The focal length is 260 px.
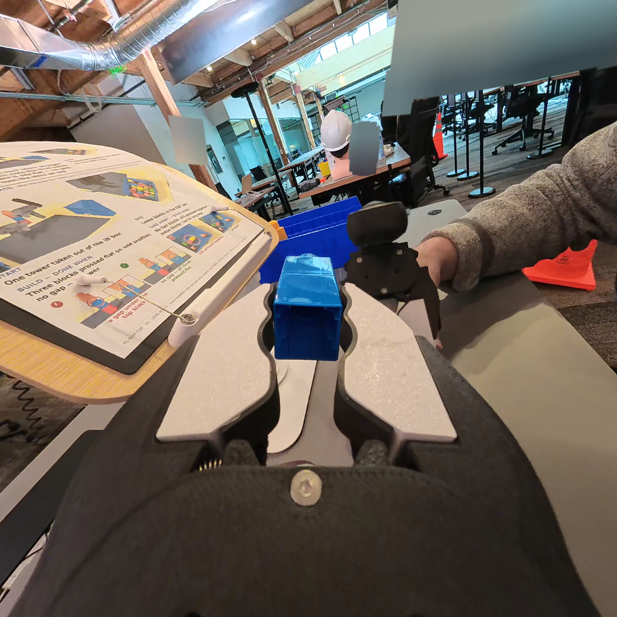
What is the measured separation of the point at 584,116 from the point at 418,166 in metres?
1.142

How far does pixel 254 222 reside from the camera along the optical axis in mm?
403

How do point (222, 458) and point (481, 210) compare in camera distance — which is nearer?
point (222, 458)

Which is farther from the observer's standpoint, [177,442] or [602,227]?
[602,227]

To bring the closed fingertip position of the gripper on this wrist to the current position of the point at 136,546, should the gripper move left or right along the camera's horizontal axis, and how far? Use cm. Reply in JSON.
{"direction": "left", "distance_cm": 2.8}

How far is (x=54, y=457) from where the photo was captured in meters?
0.403

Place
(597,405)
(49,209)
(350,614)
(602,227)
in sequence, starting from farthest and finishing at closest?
(602,227) → (49,209) → (597,405) → (350,614)

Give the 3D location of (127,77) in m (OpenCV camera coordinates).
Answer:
(-3.129, -4.003, 4.481)

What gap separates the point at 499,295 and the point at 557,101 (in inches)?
239.12

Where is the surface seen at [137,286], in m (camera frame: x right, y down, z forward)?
(-0.155, -0.020, 0.234)

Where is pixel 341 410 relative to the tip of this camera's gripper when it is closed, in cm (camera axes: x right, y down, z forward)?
(0.9, 3.9, -6.9)

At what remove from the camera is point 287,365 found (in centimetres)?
38.4

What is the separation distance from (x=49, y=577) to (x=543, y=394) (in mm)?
333

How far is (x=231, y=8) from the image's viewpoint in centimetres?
325.0

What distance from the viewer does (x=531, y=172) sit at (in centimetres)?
280.0

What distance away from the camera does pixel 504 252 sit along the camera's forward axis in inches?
13.40

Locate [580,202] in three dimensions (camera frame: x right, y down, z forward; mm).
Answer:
(334, -130, 318)

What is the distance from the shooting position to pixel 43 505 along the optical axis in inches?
13.11

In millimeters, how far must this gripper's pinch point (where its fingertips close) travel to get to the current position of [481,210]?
339

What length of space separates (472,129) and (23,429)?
6512 mm

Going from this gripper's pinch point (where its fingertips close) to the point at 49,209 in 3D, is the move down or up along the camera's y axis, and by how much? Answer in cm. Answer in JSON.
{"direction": "up", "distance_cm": 8.4}

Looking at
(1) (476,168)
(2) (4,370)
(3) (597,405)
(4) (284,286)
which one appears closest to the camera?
(4) (284,286)

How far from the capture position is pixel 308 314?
12.1 cm

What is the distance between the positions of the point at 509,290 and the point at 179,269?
1.406 ft

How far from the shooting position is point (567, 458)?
20.1 centimetres

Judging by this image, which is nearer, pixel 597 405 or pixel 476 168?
pixel 597 405

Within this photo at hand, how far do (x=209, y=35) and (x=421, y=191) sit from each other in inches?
144.54
